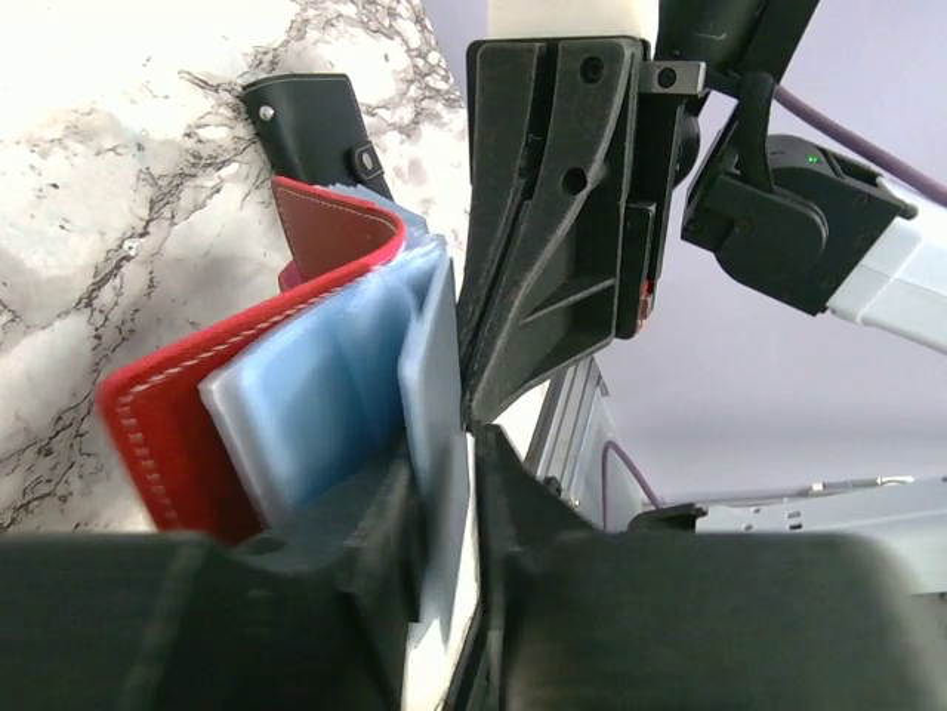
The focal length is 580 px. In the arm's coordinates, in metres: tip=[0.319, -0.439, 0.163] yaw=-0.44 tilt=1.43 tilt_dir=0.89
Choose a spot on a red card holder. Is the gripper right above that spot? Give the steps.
Red card holder: pixel (159, 425)
Where the gripper would land: (130, 493)
Offset right in the picture ≈ -0.069 m (as if seen from straight overhead; perspective puts the point's pixel right of the landing spot)
Offset up in the picture ≈ -0.014 m (as if seen from straight overhead; perspective puts the point's pixel above the landing spot)
Picture right, in the arm's axes = (cos(yaw), sin(yaw)) = (cos(-0.44), sin(-0.44)) = (0.905, -0.426)
Picture up, in the arm's axes = (-sin(yaw), cos(yaw)) = (0.426, 0.905)
Move = offset right × picture right + offset up × picture up = -0.069 × (0.905, -0.426) + (-0.014) × (0.426, 0.905) = (-0.068, 0.017) m
Goal = tip + move = (0.319, -0.439) + (-0.068, 0.017) = (0.251, -0.422) m
Length of the move = √((-0.068)² + 0.017²) = 0.070 m
Lined up (within 0.02 m)? 0.070 ≥ 0.02, so no
